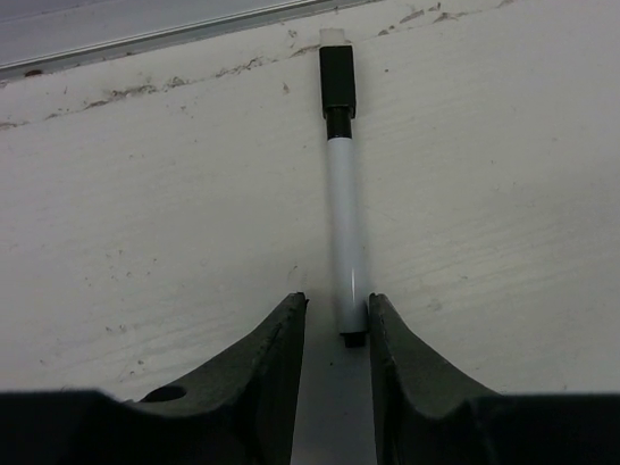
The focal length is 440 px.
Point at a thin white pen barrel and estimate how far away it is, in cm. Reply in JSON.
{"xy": [350, 260], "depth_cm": 15.2}
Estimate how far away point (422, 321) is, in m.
0.152
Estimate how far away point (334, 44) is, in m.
0.164
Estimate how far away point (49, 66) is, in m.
0.167
